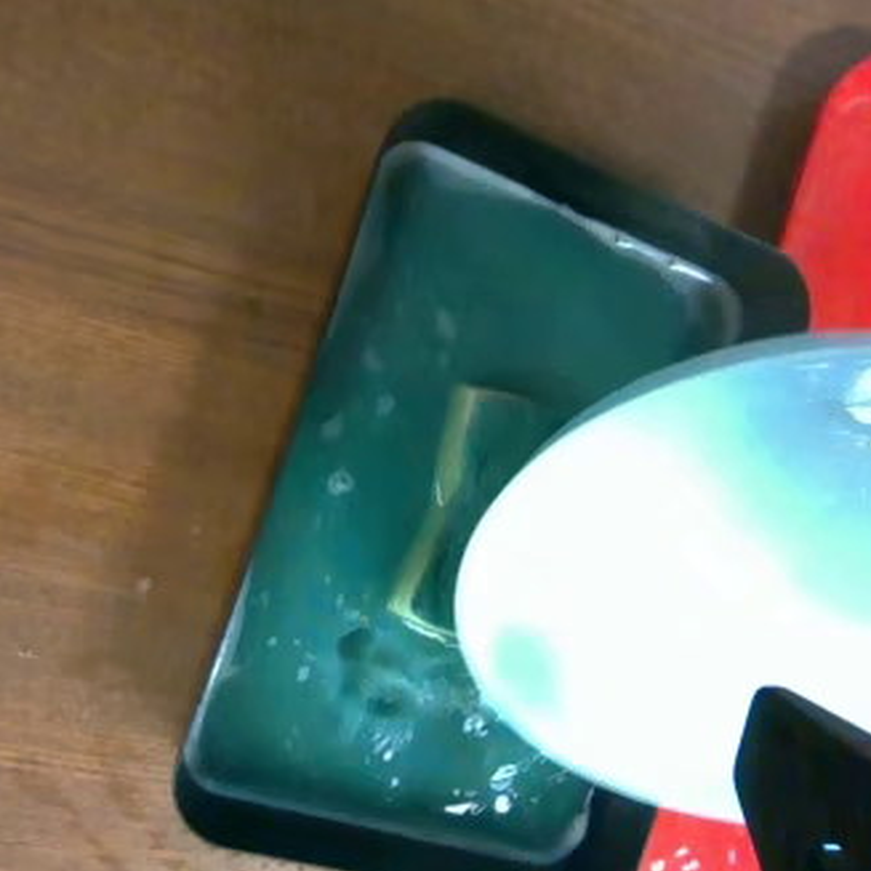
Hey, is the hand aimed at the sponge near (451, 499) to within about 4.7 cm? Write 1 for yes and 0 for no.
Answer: 0
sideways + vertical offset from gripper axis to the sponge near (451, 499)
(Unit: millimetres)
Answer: 53 right, then 99 down
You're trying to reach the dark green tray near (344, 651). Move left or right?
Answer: right
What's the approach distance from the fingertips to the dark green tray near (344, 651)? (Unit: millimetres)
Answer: 196
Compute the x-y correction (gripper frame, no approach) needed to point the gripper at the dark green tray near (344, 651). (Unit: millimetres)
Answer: 11 right, then 152 down
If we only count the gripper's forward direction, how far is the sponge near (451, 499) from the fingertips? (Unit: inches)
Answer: 8.8
